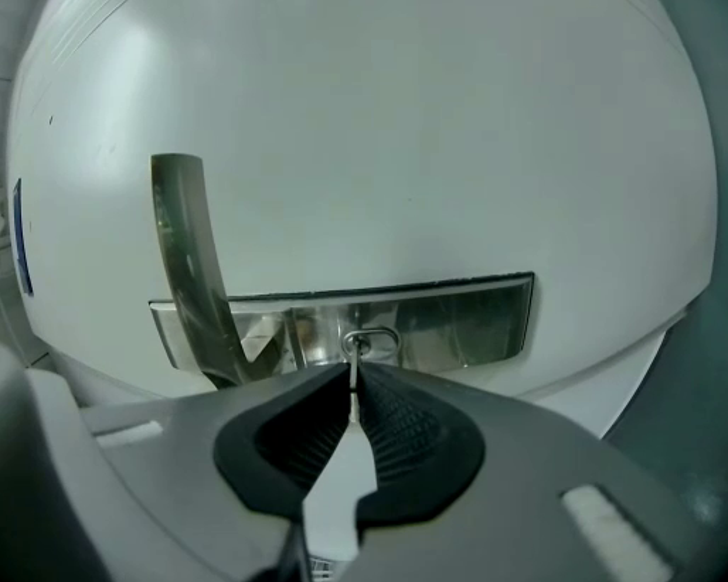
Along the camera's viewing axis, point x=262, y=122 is 101 millimeters out.
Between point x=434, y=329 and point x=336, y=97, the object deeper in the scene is point x=434, y=329.
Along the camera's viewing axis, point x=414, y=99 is 98 millimeters out.
